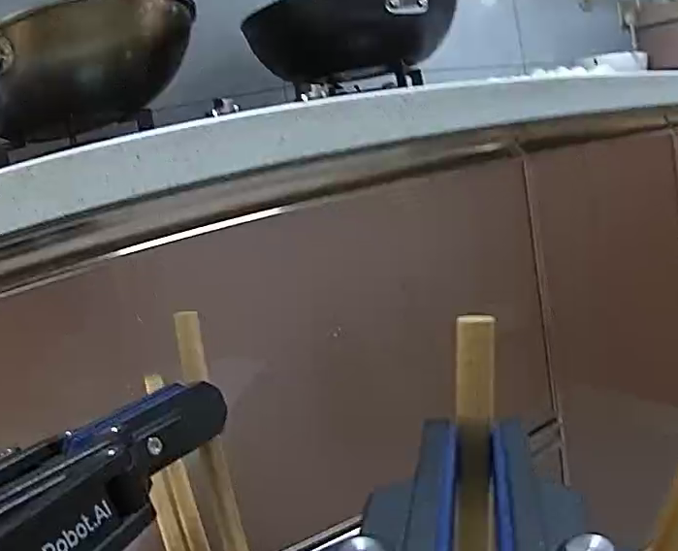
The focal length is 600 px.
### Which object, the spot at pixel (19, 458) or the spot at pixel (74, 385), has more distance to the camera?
the spot at pixel (74, 385)

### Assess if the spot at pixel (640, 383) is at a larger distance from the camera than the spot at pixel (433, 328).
yes

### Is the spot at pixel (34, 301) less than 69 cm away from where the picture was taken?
yes

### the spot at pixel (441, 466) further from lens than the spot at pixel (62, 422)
no

